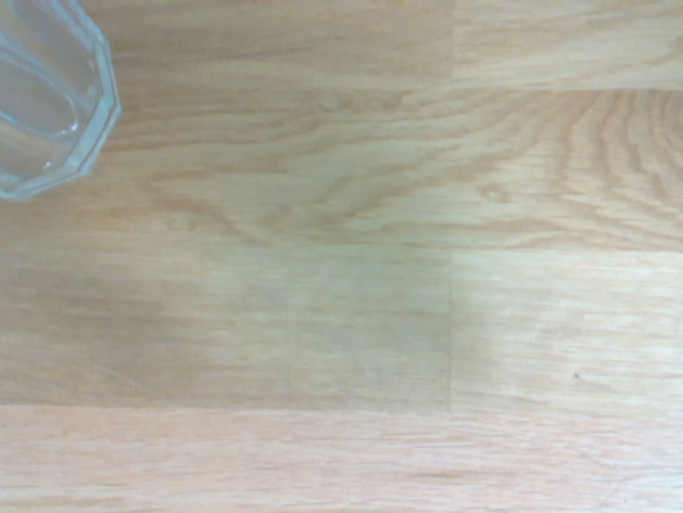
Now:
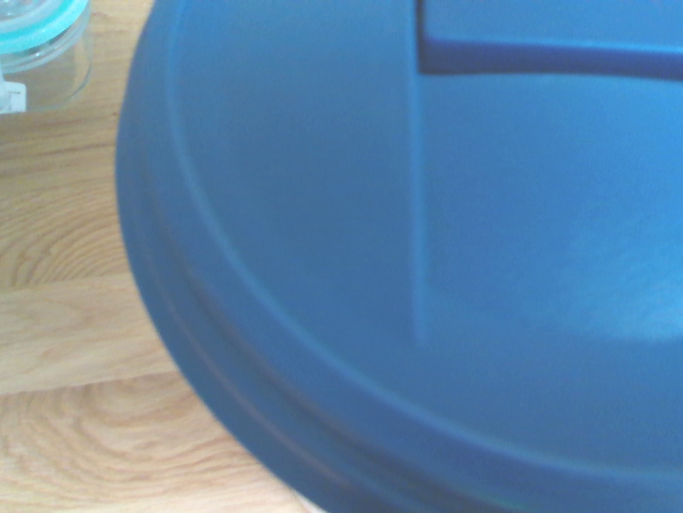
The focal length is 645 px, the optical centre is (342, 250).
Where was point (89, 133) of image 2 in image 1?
out of view
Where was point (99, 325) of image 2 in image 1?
out of view
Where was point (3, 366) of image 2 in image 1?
[625, 60]
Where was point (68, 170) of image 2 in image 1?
out of view
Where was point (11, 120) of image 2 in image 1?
out of view
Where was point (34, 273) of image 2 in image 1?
out of view
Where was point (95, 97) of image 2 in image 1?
out of view
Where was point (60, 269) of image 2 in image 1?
out of view
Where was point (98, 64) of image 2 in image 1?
out of view
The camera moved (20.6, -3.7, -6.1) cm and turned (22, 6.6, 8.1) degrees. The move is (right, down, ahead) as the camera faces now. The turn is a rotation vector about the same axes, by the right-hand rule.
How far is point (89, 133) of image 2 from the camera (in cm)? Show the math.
Match in image 1: out of view, so can't triangulate
Depth ≈ 33.6 cm
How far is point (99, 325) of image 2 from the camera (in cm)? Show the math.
Match in image 1: out of view, so can't triangulate
Depth ≈ 29.1 cm
